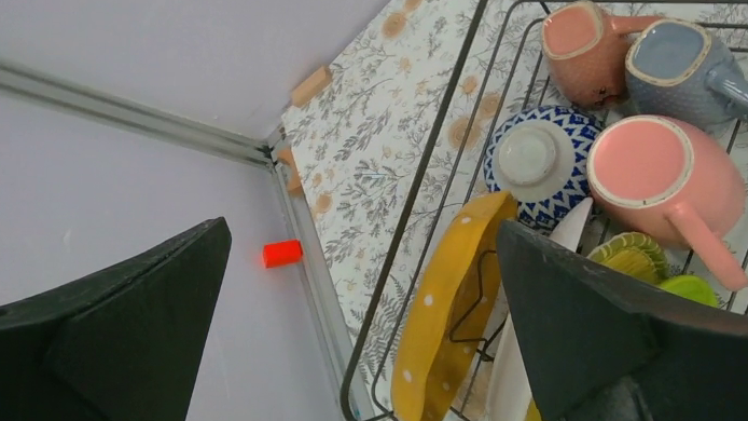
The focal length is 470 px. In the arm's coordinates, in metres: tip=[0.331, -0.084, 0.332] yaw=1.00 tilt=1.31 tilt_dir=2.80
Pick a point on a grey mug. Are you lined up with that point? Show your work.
Grey mug: pixel (682, 71)
Where the gripper would land if lowered straight down: (616, 296)
Offset right in the image ≈ 0.086 m
Offset up in the image ≈ 0.121 m
Image right, in the arm's axes = (cos(yaw), sin(yaw)) = (cos(1.00), sin(1.00)) = (0.540, 0.841)
Image up, in the arm's axes = (-sin(yaw), cos(yaw)) = (-0.841, 0.540)
Move = offset right × image right + offset up × image up = 0.086 × (0.540, 0.841) + 0.121 × (-0.841, 0.540) = (-0.055, 0.138) m
New position = tip + move = (0.331, -0.084) + (-0.055, 0.138) = (0.276, 0.054) m
Length of the move = √((-0.055)² + 0.138²) = 0.149 m
Lined up (within 0.02 m)? 0.149 ≥ 0.02, so no
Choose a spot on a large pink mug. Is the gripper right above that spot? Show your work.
Large pink mug: pixel (661, 173)
Where the gripper would land if lowered straight down: (616, 296)
Offset right in the image ≈ 0.064 m
Offset up in the image ≈ 0.055 m
Image right, in the arm's axes = (cos(yaw), sin(yaw)) = (cos(1.00), sin(1.00)) = (0.540, 0.841)
Image up, in the arm's axes = (-sin(yaw), cos(yaw)) = (-0.841, 0.540)
Move = offset right × image right + offset up × image up = 0.064 × (0.540, 0.841) + 0.055 × (-0.841, 0.540) = (-0.012, 0.084) m
New position = tip + move = (0.331, -0.084) + (-0.012, 0.084) = (0.319, 0.000) m
Length of the move = √((-0.012)² + 0.084²) = 0.085 m
Lined up (within 0.02 m)? 0.085 ≥ 0.02, so no
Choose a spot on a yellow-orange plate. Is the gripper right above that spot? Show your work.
Yellow-orange plate: pixel (451, 308)
Where the gripper would land if lowered straight down: (616, 296)
Offset right in the image ≈ -0.045 m
Offset up in the image ≈ -0.017 m
Image right, in the arm's axes = (cos(yaw), sin(yaw)) = (cos(1.00), sin(1.00)) = (0.540, 0.841)
Image up, in the arm's axes = (-sin(yaw), cos(yaw)) = (-0.841, 0.540)
Move = offset right × image right + offset up × image up = -0.045 × (0.540, 0.841) + (-0.017) × (-0.841, 0.540) = (-0.010, -0.047) m
New position = tip + move = (0.331, -0.084) + (-0.010, -0.047) = (0.321, -0.131) m
Length of the move = √((-0.010)² + (-0.047)²) = 0.048 m
Lined up (within 0.02 m)? 0.048 ≥ 0.02, so no
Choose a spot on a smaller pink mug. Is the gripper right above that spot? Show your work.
Smaller pink mug: pixel (583, 45)
Where the gripper would land if lowered straight down: (616, 296)
Offset right in the image ≈ 0.034 m, after correcting for the viewing angle (in raw pixels, the point is left of the landing spot)
Offset up in the image ≈ 0.162 m
Image right, in the arm's axes = (cos(yaw), sin(yaw)) = (cos(1.00), sin(1.00)) = (0.540, 0.841)
Image up, in the arm's axes = (-sin(yaw), cos(yaw)) = (-0.841, 0.540)
Move = offset right × image right + offset up × image up = 0.034 × (0.540, 0.841) + 0.162 × (-0.841, 0.540) = (-0.118, 0.116) m
New position = tip + move = (0.331, -0.084) + (-0.118, 0.116) = (0.213, 0.032) m
Length of the move = √((-0.118)² + 0.116²) = 0.165 m
Lined up (within 0.02 m)? 0.165 ≥ 0.02, so no
